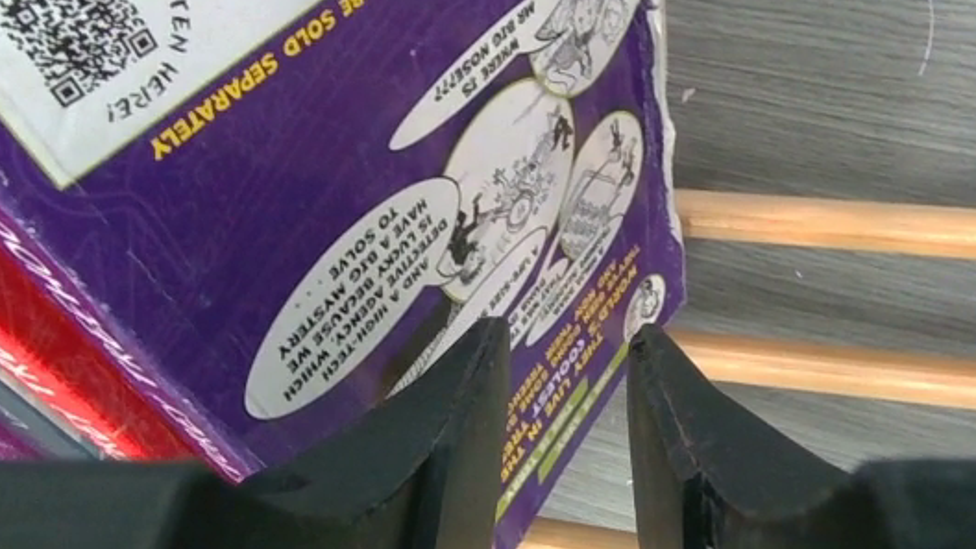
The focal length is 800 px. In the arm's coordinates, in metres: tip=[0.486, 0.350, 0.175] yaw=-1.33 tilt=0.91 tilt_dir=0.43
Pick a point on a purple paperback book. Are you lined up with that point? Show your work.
Purple paperback book: at (244, 23)
Spot straight below the gripper: (607, 318)
Offset right in the image ≈ -0.026 m
Offset up in the image ≈ 0.045 m
Image right, in the arm's axes = (cos(yaw), sin(yaw)) = (cos(-1.33), sin(-1.33)) = (0.238, -0.971)
Image up, in the arm's axes = (-sin(yaw), cos(yaw)) = (0.971, 0.238)
Move = offset right · image right + offset up · image up = -0.026 · (0.238, -0.971) + 0.045 · (0.971, 0.238) = (0.038, 0.036) m
New position = tip + move = (0.486, 0.350) + (0.038, 0.036) = (0.524, 0.386) m
Distance to move = √(0.038² + 0.036²) = 0.052 m
Lined up (within 0.02 m)? 0.052 ≥ 0.02, so no
